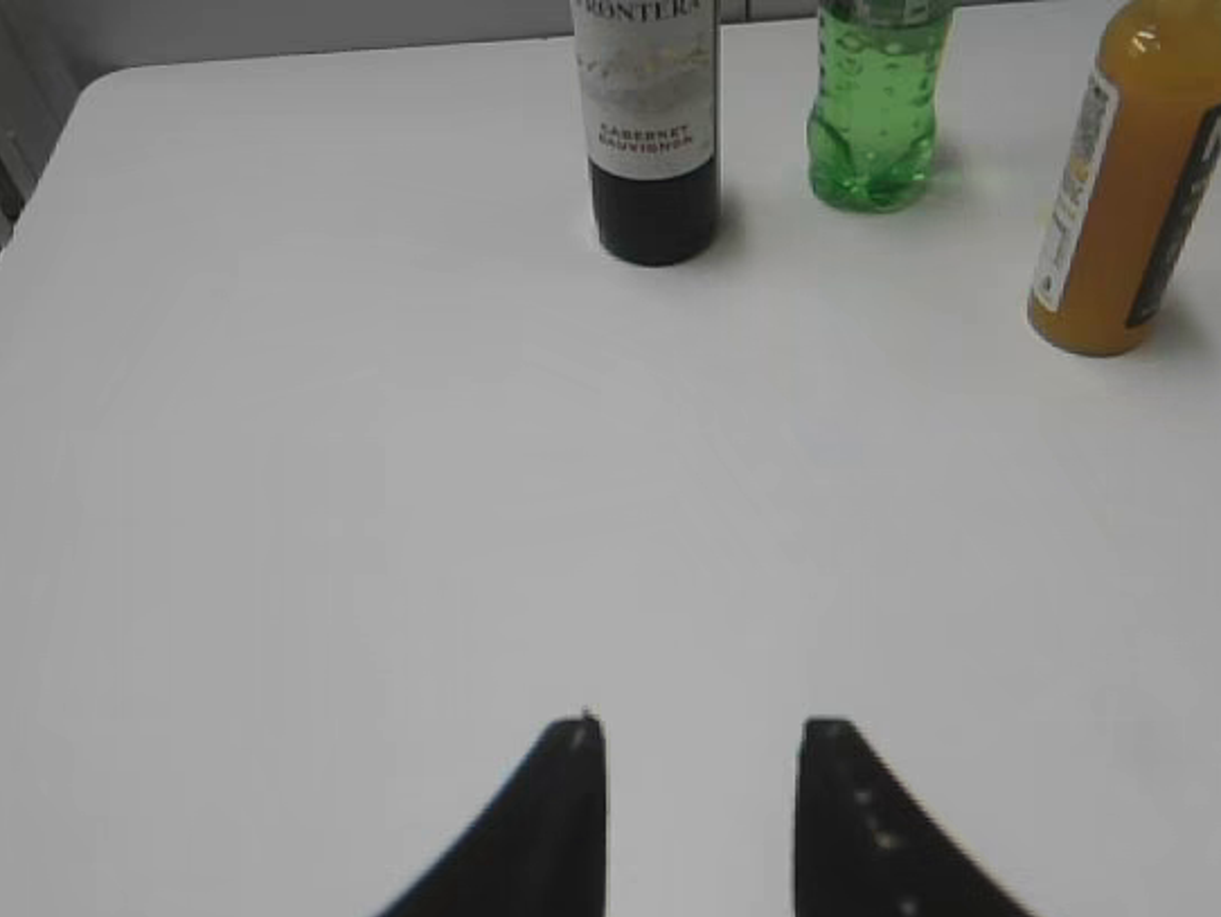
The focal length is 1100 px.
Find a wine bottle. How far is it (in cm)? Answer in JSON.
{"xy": [647, 125], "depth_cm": 48.9}
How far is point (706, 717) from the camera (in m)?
0.382
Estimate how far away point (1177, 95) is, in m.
0.394
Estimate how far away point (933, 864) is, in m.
0.088
